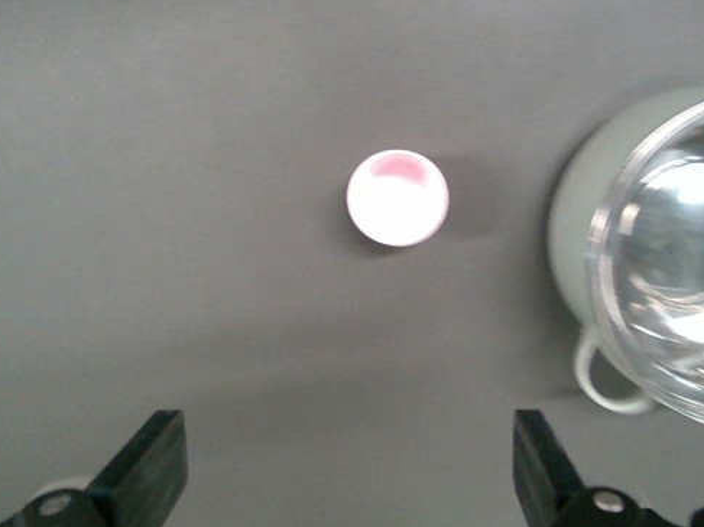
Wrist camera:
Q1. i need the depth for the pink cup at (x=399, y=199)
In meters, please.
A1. Maybe 0.513 meters.

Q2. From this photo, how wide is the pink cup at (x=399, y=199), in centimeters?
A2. Around 9.2 centimeters across.

